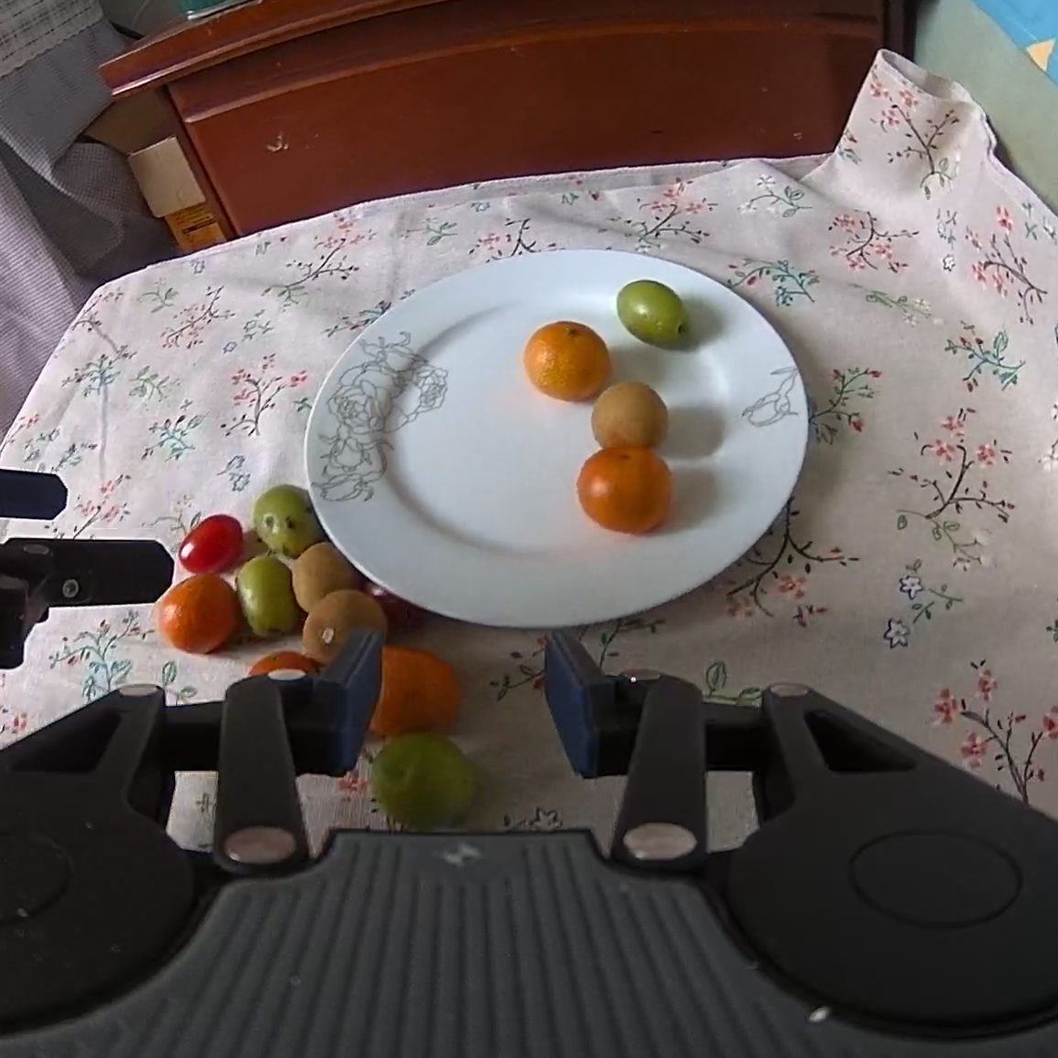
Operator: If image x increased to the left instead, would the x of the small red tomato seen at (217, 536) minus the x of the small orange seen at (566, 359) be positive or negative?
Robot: positive
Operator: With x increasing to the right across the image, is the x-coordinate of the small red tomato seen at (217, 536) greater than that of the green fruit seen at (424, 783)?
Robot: no
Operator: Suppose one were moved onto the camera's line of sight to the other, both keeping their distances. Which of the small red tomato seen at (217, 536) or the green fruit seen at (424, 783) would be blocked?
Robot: the small red tomato
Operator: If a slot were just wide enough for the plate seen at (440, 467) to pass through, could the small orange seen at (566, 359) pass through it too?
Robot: yes
